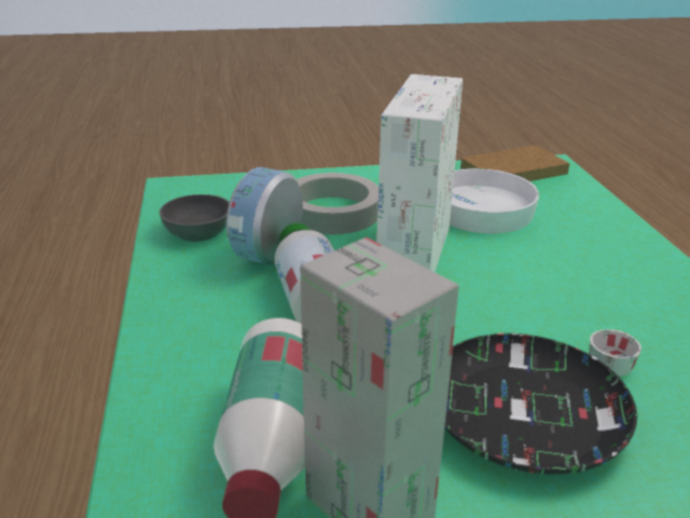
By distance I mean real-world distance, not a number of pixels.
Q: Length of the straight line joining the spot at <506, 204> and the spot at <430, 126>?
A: Around 24.0 centimetres.
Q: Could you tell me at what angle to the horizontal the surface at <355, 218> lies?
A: Around 90 degrees.
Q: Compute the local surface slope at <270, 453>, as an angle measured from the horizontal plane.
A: Around 39 degrees.
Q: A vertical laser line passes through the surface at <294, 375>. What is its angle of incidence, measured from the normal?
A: Around 34 degrees.
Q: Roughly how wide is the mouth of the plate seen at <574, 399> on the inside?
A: Around 13.3 centimetres.
